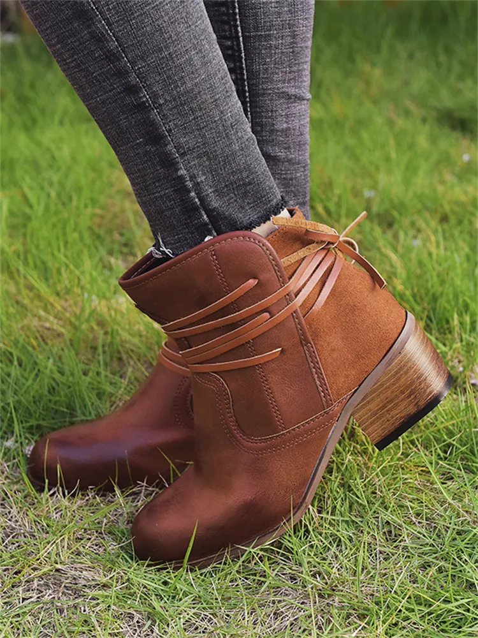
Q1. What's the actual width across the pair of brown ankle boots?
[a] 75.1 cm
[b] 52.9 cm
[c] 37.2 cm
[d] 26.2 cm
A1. [d]

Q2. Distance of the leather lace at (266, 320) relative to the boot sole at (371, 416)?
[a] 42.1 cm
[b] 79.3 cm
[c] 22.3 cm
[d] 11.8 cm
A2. [d]

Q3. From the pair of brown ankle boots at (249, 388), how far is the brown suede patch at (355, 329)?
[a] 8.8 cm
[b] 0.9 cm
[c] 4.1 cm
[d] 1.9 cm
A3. [a]

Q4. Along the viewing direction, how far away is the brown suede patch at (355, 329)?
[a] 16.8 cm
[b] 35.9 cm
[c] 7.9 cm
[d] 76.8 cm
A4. [d]

